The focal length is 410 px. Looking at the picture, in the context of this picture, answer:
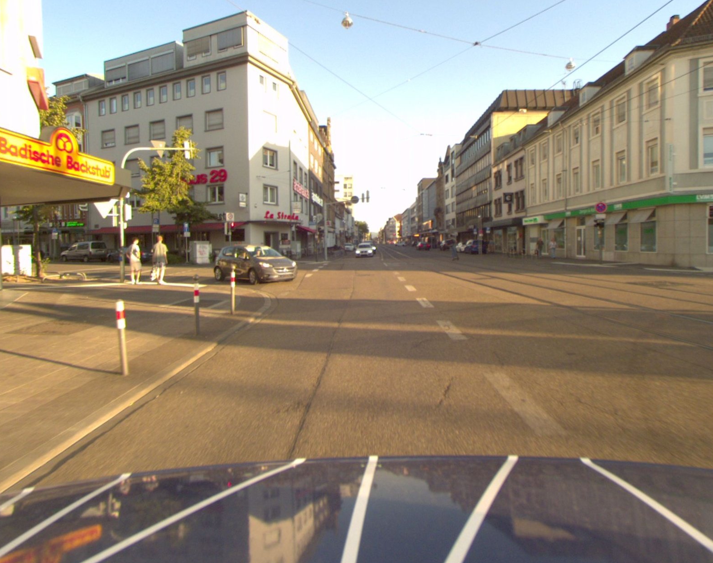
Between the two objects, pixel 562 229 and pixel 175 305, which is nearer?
pixel 175 305

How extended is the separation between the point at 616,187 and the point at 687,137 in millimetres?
5842

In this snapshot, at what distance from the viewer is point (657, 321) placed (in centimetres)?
745

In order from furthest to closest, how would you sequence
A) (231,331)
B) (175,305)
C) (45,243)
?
1. (45,243)
2. (175,305)
3. (231,331)

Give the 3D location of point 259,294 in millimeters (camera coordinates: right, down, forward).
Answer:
(-3036, 379, 13326)

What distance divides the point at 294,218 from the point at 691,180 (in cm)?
2701

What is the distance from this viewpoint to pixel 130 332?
767cm

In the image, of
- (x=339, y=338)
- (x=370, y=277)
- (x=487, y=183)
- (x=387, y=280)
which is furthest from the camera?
(x=487, y=183)

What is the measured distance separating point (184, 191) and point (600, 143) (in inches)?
1187

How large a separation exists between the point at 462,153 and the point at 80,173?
226ft

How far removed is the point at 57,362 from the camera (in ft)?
19.4

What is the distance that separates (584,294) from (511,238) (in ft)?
124

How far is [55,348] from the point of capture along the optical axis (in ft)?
21.4

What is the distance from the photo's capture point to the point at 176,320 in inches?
344

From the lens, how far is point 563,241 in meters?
34.5

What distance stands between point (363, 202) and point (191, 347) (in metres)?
30.7

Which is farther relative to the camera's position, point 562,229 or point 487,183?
point 487,183

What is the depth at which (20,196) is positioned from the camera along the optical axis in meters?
10.8

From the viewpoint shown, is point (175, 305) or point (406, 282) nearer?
point (175, 305)

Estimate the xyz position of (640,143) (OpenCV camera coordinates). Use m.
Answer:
(16.59, -8.02, 22.70)

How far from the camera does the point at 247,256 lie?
15.5 m

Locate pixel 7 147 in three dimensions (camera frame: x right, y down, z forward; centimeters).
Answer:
(-556, -216, 670)

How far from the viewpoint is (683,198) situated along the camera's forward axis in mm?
19721
